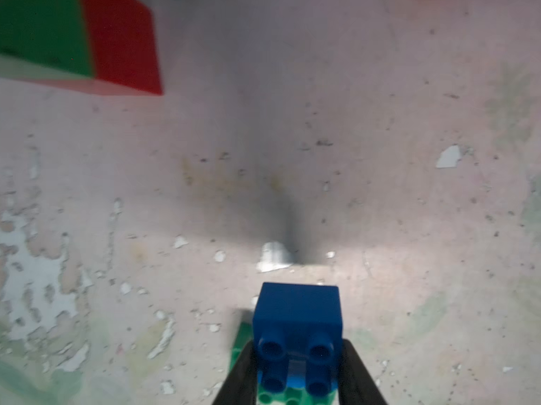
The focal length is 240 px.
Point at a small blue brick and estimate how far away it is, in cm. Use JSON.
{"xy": [296, 314], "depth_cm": 8.4}
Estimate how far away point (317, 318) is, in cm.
8.3
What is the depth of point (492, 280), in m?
0.130
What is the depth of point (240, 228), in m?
0.127
